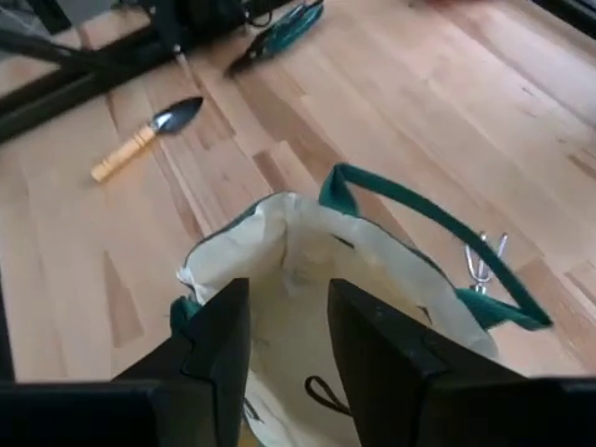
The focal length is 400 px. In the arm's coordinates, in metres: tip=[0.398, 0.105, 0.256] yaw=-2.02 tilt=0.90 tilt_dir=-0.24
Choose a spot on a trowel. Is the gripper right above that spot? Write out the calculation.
Trowel: at (144, 134)
Where the gripper would land: (350, 398)
Gap right in the picture ≈ -0.220 m
Gap up in the picture ≈ 0.310 m
Picture right, in the arm's axes = (cos(yaw), sin(yaw)) = (cos(-2.02), sin(-2.02)) = (-0.434, -0.901)
Picture up, in the arm's axes = (-sin(yaw), cos(yaw)) = (0.901, -0.434)
Move = gap right · picture right + gap up · picture up = -0.220 · (-0.434, -0.901) + 0.310 · (0.901, -0.434) = (0.375, 0.064) m
New position = tip + move = (0.398, 0.105) + (0.375, 0.064) = (0.773, 0.169) m
Distance to move = √(0.375² + 0.064²) = 0.380 m
Lined up (within 0.02 m)? 0.380 ≥ 0.02, so no
